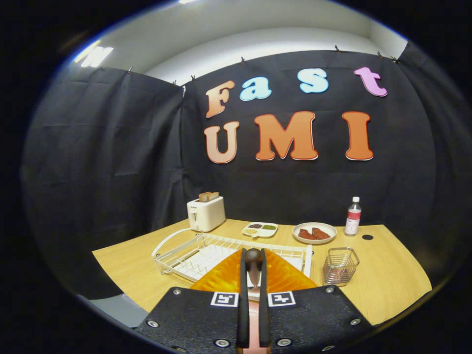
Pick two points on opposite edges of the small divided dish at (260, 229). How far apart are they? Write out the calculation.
Physical size ≈ 15.3 cm
Opposite edges: (242, 230), (277, 230)
Size in pixels = 277 − 242 = 35 px
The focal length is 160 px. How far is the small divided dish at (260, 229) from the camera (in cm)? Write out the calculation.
Distance = focal length × physical size / size in pixels = 160 × 15.3 / 35 = 69.9 cm
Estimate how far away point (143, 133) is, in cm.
90.7
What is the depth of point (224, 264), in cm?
10.9
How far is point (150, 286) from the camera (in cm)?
27.7
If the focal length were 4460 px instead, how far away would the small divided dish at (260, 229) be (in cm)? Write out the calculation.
Distance = focal length × physical size / size in pixels = 4460 × 15.3 / 35 = 1949.7 cm
